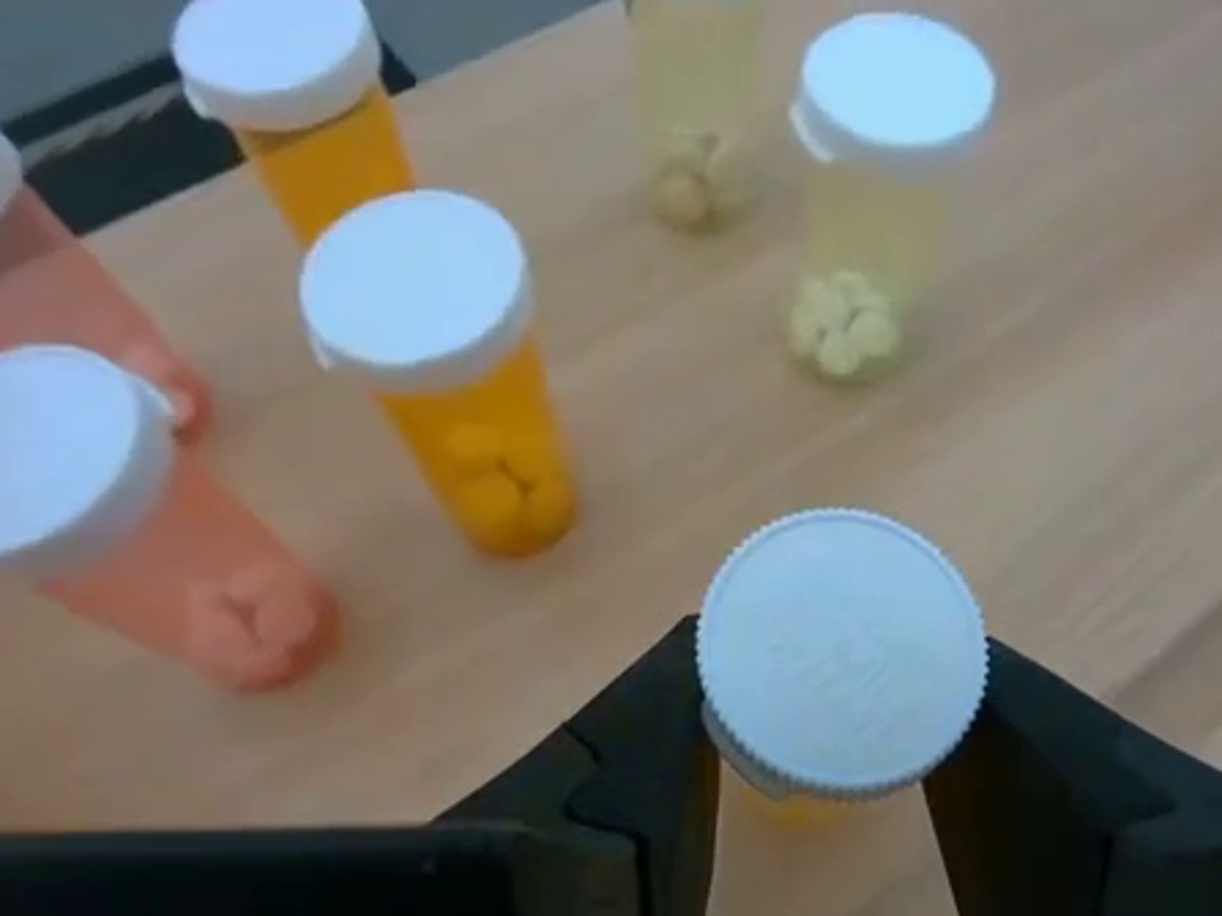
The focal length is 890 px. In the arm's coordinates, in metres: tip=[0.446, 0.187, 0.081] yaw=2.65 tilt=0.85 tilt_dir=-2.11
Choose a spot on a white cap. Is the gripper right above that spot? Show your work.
White cap: at (840, 619)
Where the gripper would land: (812, 655)
Gap right in the image ≈ -0.001 m
Gap up in the image ≈ -0.006 m (measured parallel to the ground, though from here the point appears above the landing spot)
Image right, in the arm's axes = (cos(yaw), sin(yaw)) = (cos(2.65), sin(2.65)) = (-0.882, 0.472)
Image up, in the arm's axes = (-sin(yaw), cos(yaw)) = (-0.472, -0.882)
Move = gap right × image right + gap up × image up = -0.001 × (-0.882, 0.472) + (-0.006) × (-0.472, -0.882) = (0.004, 0.005) m
New position = tip + move = (0.446, 0.187) + (0.004, 0.005) = (0.450, 0.192) m
Length of the move = √(0.004² + 0.005²) = 0.006 m
Lined up (within 0.02 m)? 0.006 < 0.02, so yes
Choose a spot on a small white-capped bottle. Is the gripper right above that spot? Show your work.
Small white-capped bottle: at (712, 138)
Where the gripper would land: (812, 655)
Gap right in the image ≈ -0.013 m
Gap up in the image ≈ 0.104 m
Image right, in the arm's axes = (cos(yaw), sin(yaw)) = (cos(2.65), sin(2.65)) = (-0.882, 0.472)
Image up, in the arm's axes = (-sin(yaw), cos(yaw)) = (-0.472, -0.882)
Move = gap right × image right + gap up × image up = -0.013 × (-0.882, 0.472) + 0.104 × (-0.472, -0.882) = (-0.038, -0.098) m
New position = tip + move = (0.446, 0.187) + (-0.038, -0.098) = (0.408, 0.089) m
Length of the move = √((-0.038)² + (-0.098)²) = 0.105 m
Lined up (within 0.02 m)? 0.105 ≥ 0.02, so no
